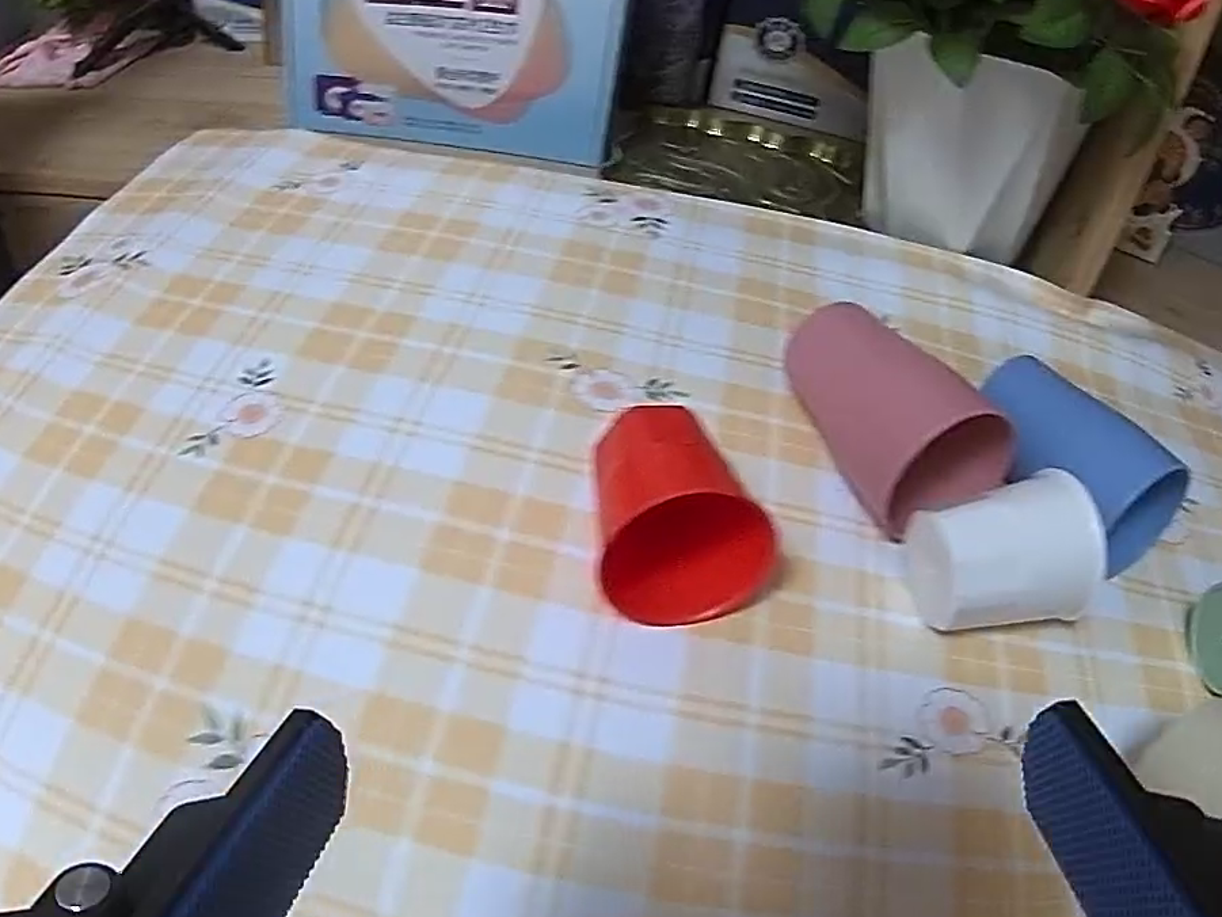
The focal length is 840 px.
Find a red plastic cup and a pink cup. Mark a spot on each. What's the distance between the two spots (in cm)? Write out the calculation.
Red plastic cup: pixel (686, 545), depth ≈ 33.1 cm
Pink cup: pixel (913, 436), depth ≈ 32.3 cm
Offset in the image plane ≈ 10.0 cm
Depth offset = 33.1 - 32.3 = 0.8 cm
Straight-line distance = √(offset in the image plane² + depth offset²) = √(10.0² + 0.8²) = 10.0 cm
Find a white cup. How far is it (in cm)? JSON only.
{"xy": [1019, 552], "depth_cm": 30.2}
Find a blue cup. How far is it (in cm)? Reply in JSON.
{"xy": [1063, 430], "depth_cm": 35.5}
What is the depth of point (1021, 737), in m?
0.301
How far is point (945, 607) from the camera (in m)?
0.310
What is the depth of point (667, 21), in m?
0.650
